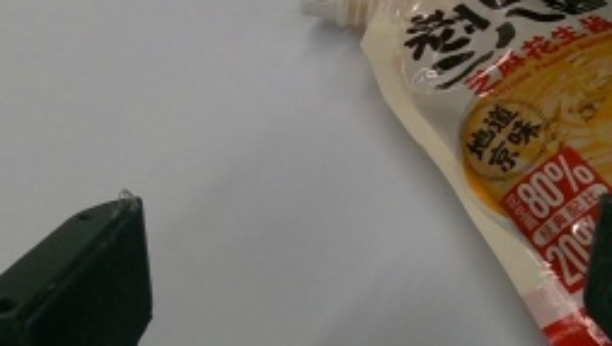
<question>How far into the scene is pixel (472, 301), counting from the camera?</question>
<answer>13.9 cm</answer>
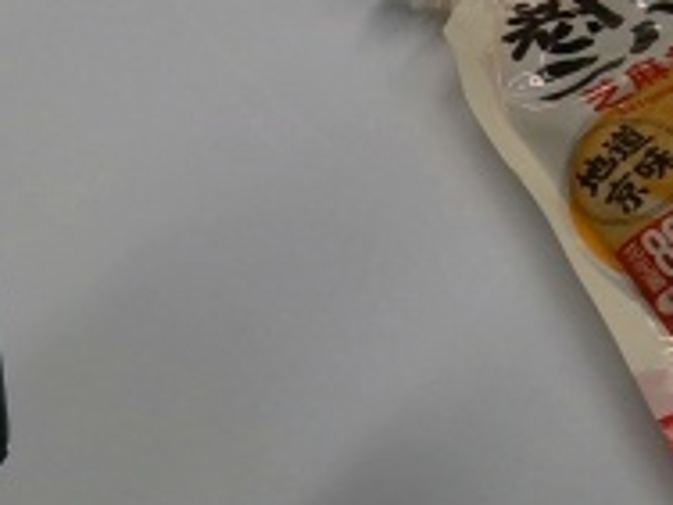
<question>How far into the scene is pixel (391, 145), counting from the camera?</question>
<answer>19.6 cm</answer>
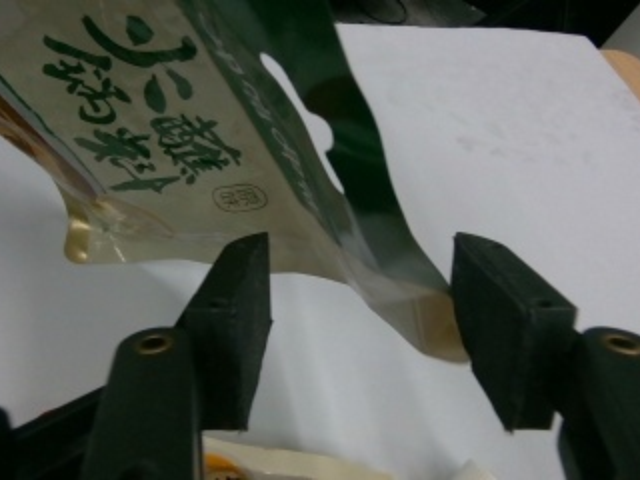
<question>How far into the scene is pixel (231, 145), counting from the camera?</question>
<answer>11.9 cm</answer>
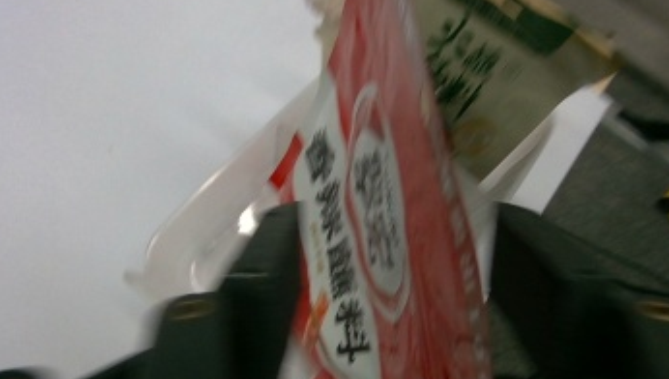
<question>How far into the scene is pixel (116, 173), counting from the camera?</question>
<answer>30.4 cm</answer>
